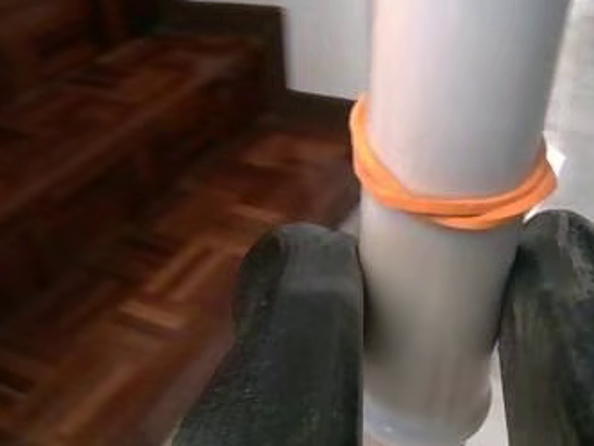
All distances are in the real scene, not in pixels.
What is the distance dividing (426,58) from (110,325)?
0.968 metres

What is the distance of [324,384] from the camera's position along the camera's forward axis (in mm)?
67

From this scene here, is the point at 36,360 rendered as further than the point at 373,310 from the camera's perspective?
Yes

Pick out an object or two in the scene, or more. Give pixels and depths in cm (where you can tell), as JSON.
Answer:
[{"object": "broom handle", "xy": [446, 56], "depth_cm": 6.8}, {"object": "orange rubber band", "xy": [457, 210]}]

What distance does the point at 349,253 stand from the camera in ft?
0.304

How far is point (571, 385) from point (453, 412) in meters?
0.040

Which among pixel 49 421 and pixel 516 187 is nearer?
pixel 516 187

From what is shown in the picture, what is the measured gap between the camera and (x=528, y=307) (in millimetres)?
81

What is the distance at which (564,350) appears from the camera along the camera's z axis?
2.73 inches

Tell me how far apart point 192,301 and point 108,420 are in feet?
0.655

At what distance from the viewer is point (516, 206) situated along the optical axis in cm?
7.8

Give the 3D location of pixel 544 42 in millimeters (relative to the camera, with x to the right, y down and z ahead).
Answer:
(24, -17, 67)

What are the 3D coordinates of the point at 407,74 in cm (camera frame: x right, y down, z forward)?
(1.1, -1.5, 7.1)

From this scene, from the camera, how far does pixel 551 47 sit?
0.068 metres

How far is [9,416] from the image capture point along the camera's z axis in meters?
0.893

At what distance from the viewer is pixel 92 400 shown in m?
0.900

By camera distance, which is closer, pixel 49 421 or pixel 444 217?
pixel 444 217
